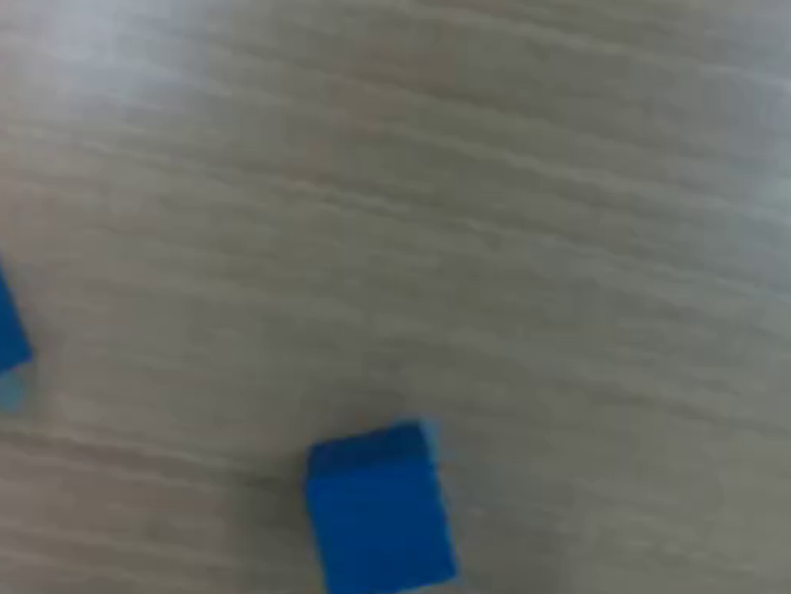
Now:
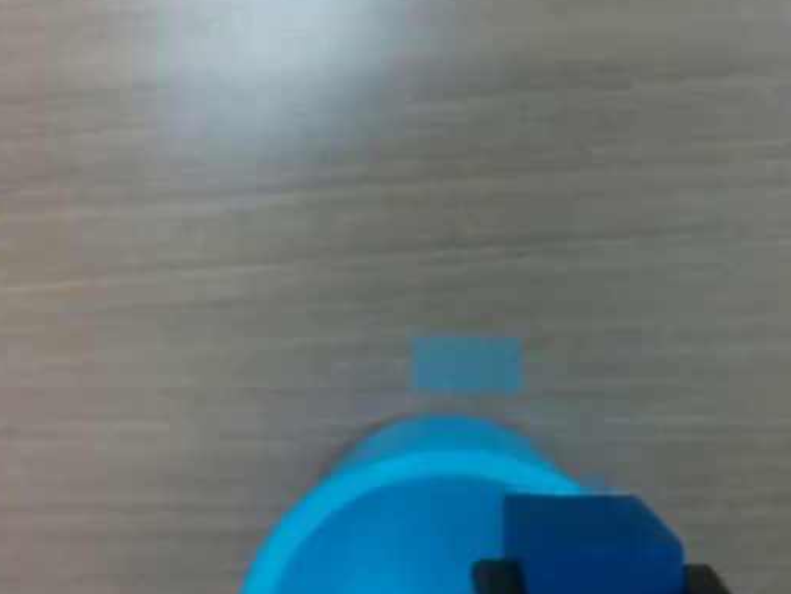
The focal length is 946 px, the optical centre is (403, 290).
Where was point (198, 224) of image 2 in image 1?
out of view
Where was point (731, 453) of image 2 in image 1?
out of view
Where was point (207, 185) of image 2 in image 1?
out of view
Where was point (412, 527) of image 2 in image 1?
out of view
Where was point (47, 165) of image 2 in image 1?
out of view
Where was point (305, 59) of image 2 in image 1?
out of view
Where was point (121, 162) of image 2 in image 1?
out of view
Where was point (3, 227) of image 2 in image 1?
out of view
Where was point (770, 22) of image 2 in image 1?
out of view
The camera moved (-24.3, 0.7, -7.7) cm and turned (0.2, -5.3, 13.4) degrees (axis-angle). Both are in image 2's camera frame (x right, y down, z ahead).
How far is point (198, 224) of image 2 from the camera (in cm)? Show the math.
In image 1: out of view, so can't triangulate
Estimated depth ≈ 28.4 cm
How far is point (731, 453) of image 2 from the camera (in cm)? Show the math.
In image 1: out of view, so can't triangulate
Estimated depth ≈ 28.6 cm
